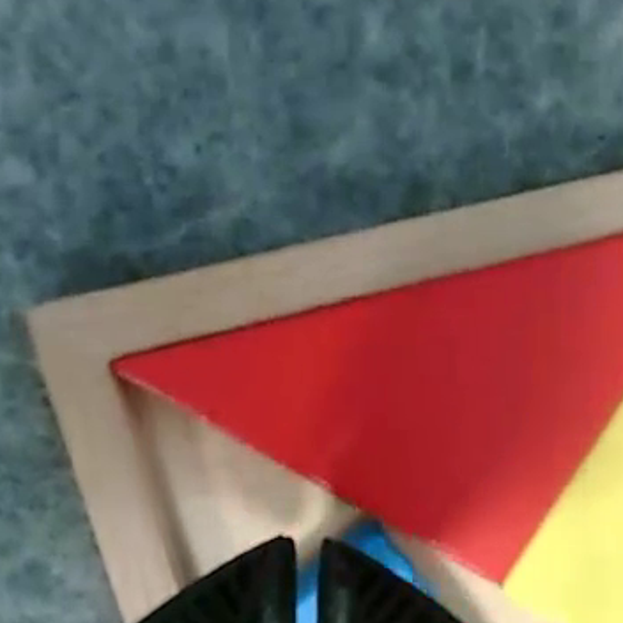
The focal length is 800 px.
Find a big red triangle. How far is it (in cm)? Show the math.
Position in the image: (443, 402)
Edge pixels: (423, 284), (495, 580)
Apparent size = sqrt((495 - 423)**2 + (580 - 284)**2) = 305 px
True size ~ 4.8 cm
Distance = focal length * true size / apparent size = 800 * 4.8 / 305 = 12.6 cm
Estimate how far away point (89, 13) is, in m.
0.116
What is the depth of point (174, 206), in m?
0.122
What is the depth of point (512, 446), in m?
0.123
